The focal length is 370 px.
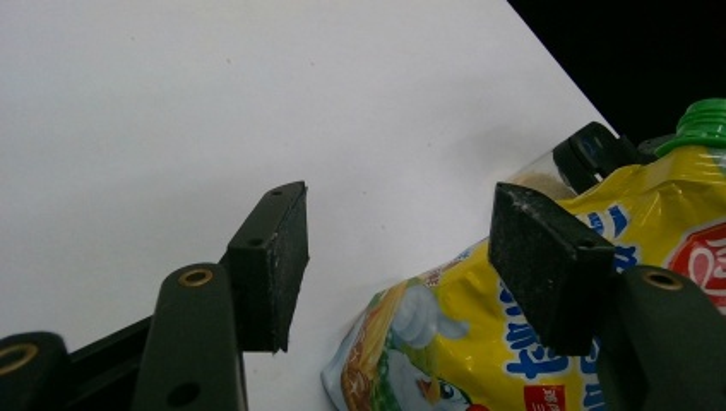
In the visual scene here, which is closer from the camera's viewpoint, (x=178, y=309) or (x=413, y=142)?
(x=178, y=309)

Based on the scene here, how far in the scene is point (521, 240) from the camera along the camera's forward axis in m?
0.09

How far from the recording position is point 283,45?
31.2cm

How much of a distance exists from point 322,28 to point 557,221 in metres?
0.33

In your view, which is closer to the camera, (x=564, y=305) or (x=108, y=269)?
(x=564, y=305)

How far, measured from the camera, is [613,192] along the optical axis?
0.13 meters

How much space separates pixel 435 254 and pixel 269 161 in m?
0.14

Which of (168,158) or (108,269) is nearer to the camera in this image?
(108,269)

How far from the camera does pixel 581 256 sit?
0.226 ft

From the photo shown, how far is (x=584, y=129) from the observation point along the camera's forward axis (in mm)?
308

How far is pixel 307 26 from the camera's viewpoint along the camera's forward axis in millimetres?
339

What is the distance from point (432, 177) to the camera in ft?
1.05

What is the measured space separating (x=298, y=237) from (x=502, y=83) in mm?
443

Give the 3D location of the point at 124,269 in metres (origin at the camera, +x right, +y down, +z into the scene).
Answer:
(-0.118, 0.032, 0.183)

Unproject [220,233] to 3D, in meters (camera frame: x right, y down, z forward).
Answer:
(-0.082, 0.016, 0.213)

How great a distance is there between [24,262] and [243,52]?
199 millimetres

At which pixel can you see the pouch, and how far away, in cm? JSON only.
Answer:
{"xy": [446, 360], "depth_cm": 13.8}

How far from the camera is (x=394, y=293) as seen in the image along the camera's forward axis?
180 mm
